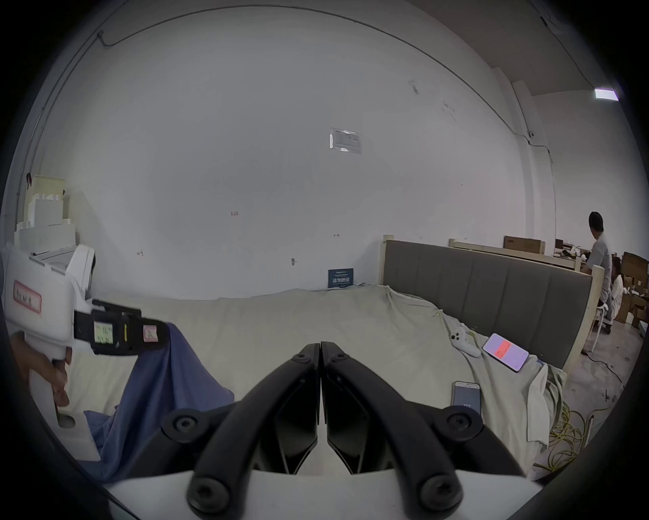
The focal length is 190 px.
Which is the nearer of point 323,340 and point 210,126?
point 323,340

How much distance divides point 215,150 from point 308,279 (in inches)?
37.40

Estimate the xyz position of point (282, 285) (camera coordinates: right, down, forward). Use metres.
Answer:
(-0.248, 0.147, 1.113)

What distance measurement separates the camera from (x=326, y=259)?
1.18m

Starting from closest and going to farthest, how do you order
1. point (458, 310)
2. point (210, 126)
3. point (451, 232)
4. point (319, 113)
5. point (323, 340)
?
point (323, 340) < point (458, 310) < point (210, 126) < point (319, 113) < point (451, 232)

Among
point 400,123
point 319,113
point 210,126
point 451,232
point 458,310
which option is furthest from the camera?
point 451,232

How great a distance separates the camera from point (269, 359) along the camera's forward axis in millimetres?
484

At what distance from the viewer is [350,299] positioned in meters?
0.95

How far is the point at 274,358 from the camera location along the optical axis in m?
0.49

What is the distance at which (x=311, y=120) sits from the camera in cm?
100.5

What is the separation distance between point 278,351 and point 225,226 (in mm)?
749

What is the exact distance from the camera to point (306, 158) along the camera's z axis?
1040mm

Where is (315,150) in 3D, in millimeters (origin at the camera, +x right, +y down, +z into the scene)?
(-54, -670, 1049)

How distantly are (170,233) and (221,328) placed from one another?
674mm

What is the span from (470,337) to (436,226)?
119.4 centimetres

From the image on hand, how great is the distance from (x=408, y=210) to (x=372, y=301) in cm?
81.4

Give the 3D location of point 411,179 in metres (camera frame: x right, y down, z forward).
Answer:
(0.661, -0.616, 1.298)

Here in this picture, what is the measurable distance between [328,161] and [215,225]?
2.509 feet

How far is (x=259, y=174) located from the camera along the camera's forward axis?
97.3 cm

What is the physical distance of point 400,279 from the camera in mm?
1022

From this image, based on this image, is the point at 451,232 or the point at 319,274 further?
the point at 451,232

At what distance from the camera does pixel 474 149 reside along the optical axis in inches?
61.40

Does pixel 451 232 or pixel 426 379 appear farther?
pixel 451 232
